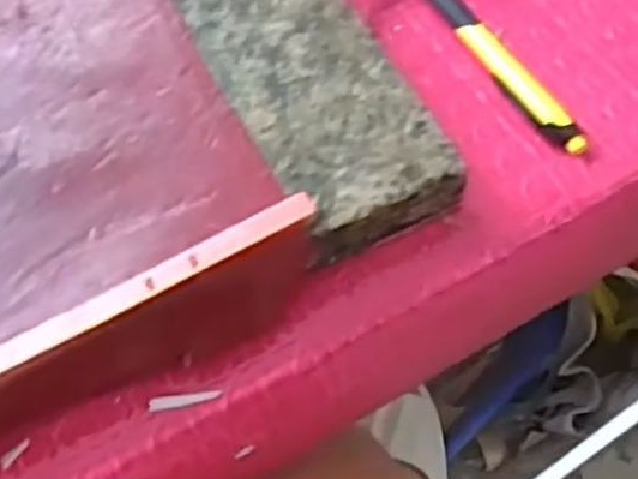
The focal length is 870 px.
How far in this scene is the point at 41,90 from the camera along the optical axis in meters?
0.336

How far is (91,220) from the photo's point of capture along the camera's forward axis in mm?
307

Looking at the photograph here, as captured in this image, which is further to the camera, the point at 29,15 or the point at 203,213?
the point at 29,15

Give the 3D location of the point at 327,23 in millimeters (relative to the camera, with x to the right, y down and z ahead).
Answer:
(4, -86, 345)

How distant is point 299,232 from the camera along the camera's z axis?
0.974 ft

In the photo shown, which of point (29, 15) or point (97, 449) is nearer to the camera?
point (97, 449)

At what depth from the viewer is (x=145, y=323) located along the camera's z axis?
0.288 m

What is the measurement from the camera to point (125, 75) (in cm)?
33.6

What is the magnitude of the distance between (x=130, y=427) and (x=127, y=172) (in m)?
0.089

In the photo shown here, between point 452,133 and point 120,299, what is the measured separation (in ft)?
0.479

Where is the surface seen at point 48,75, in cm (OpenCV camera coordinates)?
(-10.4, -6.3, 33.9)

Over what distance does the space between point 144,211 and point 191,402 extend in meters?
0.068

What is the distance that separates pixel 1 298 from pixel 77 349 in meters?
0.033

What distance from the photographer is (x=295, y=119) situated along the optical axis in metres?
0.322

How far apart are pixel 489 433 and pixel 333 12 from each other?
0.659 meters

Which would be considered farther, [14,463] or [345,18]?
[345,18]

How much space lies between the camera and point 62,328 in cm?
28.4

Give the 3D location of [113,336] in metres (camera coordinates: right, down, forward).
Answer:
(-0.067, 0.031, 0.287)

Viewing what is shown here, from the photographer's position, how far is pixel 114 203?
310 millimetres

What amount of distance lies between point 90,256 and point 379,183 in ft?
0.335

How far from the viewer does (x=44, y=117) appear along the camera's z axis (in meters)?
0.330
